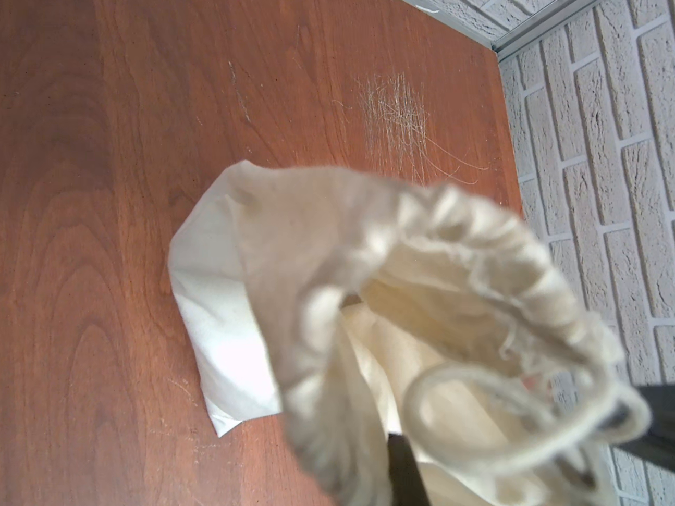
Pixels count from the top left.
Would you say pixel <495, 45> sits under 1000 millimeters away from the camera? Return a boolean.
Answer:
true
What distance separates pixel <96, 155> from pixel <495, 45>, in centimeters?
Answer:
66.5 centimeters
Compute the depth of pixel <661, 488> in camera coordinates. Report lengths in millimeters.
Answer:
475 millimeters
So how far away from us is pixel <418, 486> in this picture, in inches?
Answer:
2.8 inches
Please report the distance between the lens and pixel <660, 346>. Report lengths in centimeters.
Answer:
46.3 centimeters
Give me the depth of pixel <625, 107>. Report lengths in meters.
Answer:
0.480 meters
